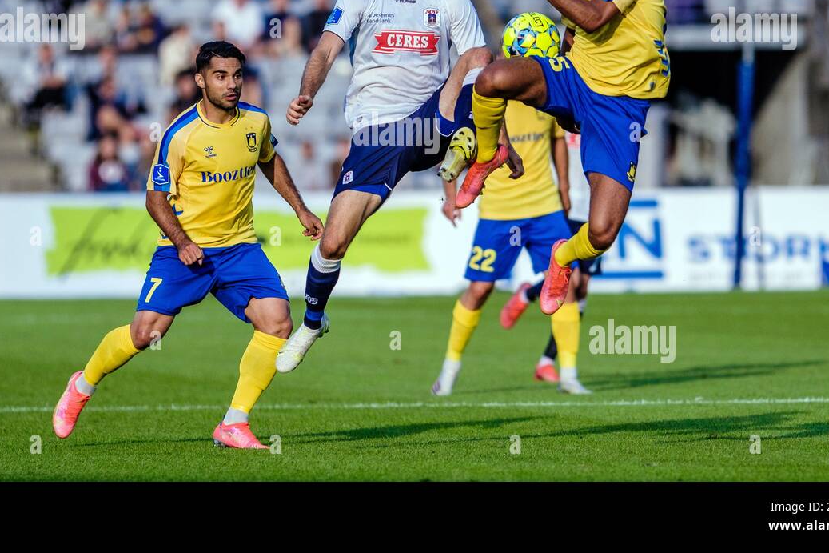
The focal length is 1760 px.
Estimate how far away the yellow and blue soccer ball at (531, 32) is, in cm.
962.5
